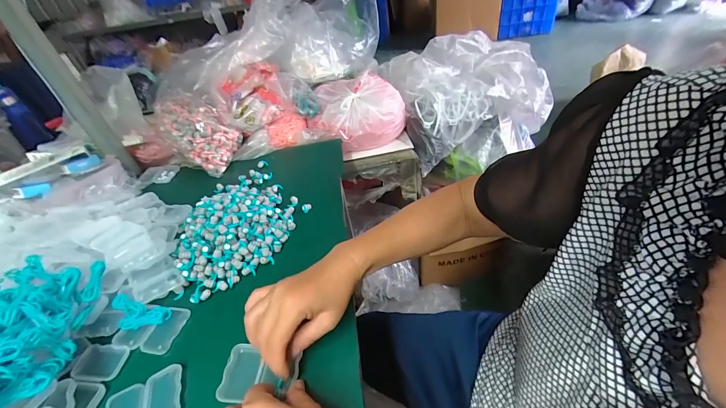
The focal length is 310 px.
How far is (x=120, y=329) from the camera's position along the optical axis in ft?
1.212

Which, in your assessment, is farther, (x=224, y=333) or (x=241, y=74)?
(x=241, y=74)

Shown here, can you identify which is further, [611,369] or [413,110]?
[413,110]

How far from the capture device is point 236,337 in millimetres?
408

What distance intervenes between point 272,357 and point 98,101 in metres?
0.688

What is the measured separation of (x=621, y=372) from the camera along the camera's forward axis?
207mm

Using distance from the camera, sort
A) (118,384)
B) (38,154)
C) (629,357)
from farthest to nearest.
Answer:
(38,154), (118,384), (629,357)

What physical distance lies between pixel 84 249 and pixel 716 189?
65.1cm

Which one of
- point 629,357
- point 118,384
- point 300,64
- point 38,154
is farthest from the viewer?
point 300,64

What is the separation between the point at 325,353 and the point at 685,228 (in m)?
0.305

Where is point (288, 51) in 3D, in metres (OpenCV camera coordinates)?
(-0.201, -0.412, 0.841)

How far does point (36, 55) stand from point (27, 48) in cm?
1.2

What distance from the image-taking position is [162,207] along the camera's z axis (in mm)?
532

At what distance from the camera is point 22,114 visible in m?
0.890

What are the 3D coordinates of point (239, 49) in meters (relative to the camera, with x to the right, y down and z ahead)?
(-0.272, -0.340, 0.683)

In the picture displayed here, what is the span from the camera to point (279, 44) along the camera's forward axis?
792mm

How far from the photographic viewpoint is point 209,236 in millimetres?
433

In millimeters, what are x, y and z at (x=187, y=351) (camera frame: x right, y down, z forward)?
(-212, 179, 377)

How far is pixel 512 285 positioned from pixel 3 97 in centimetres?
167.9

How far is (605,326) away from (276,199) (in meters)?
0.461

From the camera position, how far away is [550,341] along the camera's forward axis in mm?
270

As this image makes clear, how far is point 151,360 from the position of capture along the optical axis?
1.183ft

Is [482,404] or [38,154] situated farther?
[38,154]
